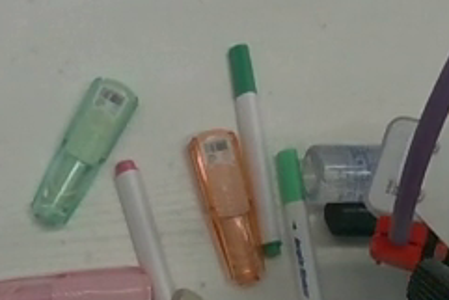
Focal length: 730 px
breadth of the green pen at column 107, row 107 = 2.3 cm
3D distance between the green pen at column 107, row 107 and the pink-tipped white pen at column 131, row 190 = 4.6 cm
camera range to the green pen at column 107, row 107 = 38.3 cm
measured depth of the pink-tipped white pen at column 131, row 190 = 38.2 cm
